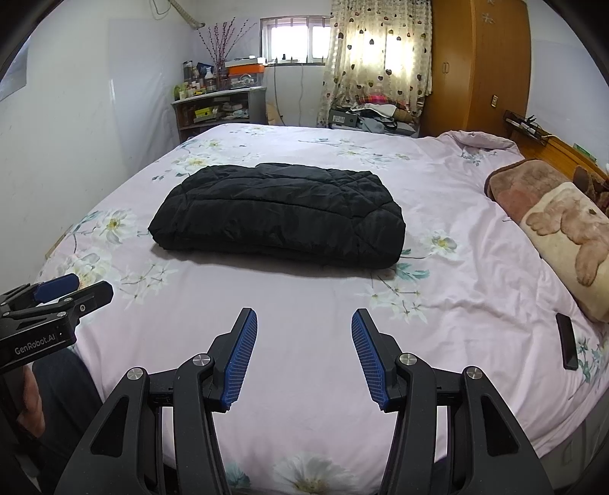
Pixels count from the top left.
<question>I need the actual distance from the pink floral cover at <437, 304> to point <474, 192>, not the on-screen one. I need it in cm. A rough figure will do.</question>
<answer>61</answer>
<question>Tell me the distance between the cluttered shelf at <220, 106> and point <300, 293>. I need it in cm. A rough figure will do.</question>
<answer>191</answer>
<question>What's nearer the camera in this picture, the cluttered shelf at <220, 106> or the pink floral cover at <437, 304>?</question>
<answer>pink floral cover</answer>
<question>the depth at point <473, 304>? I need it in cm. A rough figure will do.</question>
<answer>34</answer>
<question>For this image, is point <474, 192> less than 200 cm away from the camera?</question>
<answer>yes</answer>
<question>For this image, determine the depth of point <452, 188>. I need it in cm. A rough figure will do.</question>
<answer>67</answer>
